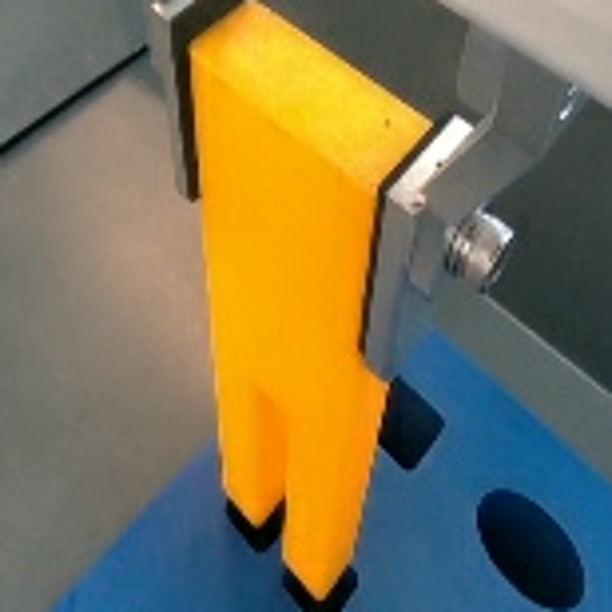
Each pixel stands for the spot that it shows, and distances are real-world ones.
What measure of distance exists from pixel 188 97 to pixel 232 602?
0.146 m

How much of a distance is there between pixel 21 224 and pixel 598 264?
334mm

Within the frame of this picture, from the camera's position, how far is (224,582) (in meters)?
0.228

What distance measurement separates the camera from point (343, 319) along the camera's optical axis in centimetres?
13.5

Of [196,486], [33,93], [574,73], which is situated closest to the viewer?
[574,73]

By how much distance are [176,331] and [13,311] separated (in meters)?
0.095

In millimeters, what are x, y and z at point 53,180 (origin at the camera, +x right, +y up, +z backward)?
(-166, 62, -402)

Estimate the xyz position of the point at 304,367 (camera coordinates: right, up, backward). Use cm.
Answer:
(-0.1, -1.2, -15.6)

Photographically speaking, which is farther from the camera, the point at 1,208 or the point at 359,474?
the point at 1,208

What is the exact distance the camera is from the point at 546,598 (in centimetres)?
26.8

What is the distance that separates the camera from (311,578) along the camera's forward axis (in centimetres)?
21.6

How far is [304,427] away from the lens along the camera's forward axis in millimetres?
170

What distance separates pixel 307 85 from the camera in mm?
125

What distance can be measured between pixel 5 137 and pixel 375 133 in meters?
0.371

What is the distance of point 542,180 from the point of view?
344 millimetres

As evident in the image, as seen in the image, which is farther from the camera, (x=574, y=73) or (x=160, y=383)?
(x=160, y=383)

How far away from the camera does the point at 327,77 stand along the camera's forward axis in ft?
0.415

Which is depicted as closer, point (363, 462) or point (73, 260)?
point (363, 462)

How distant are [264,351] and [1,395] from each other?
216 mm

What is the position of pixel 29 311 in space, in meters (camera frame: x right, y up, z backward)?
(-0.159, -0.002, -0.347)

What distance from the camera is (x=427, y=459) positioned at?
26.2 centimetres

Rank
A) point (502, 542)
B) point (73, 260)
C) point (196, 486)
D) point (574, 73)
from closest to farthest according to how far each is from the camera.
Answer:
point (574, 73) < point (196, 486) < point (502, 542) < point (73, 260)

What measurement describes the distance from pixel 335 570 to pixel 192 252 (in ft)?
0.668
